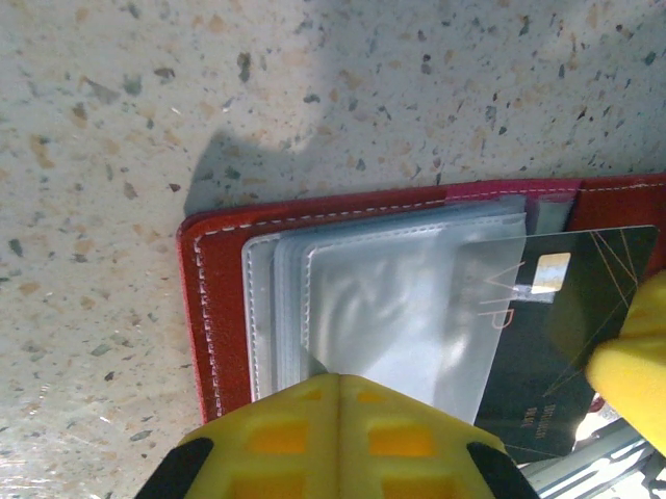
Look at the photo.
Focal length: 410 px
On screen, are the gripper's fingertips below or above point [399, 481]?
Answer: above
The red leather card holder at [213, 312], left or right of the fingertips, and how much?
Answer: 2.4 centimetres left
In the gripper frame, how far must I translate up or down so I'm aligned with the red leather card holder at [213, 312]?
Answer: 2.7 centimetres up
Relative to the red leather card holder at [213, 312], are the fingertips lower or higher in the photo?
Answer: lower
